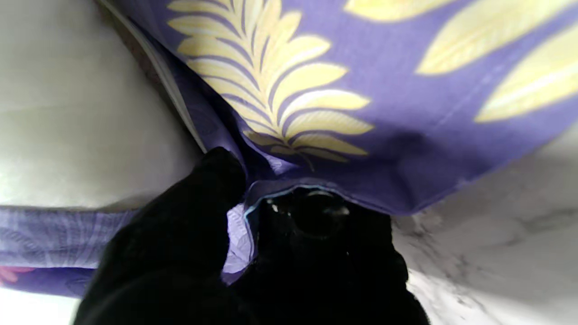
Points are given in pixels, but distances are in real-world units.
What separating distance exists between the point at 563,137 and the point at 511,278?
5.9cm

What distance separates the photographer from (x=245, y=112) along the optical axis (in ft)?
0.34

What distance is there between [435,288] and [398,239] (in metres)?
0.03

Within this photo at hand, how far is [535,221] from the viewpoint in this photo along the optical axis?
66 millimetres

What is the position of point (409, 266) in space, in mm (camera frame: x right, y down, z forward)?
(63, 47, 123)

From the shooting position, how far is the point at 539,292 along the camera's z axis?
80mm

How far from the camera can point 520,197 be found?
65 mm

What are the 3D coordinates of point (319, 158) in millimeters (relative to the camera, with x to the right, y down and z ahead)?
(14, -6, 98)

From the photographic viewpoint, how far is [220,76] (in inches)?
3.83

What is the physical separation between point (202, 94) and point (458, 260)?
0.13 metres

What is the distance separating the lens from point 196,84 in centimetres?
10.9

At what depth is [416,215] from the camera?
95 millimetres

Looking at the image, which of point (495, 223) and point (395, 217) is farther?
point (395, 217)

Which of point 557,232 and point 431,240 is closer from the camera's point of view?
point 557,232

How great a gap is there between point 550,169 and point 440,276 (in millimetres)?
73

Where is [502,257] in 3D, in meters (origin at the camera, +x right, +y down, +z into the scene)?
(0.073, 0.028, 0.081)

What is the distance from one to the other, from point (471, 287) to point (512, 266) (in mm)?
27

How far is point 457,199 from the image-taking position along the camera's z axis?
78 mm

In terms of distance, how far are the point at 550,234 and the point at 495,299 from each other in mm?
48

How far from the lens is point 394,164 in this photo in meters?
0.08

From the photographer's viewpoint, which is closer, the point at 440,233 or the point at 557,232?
the point at 557,232
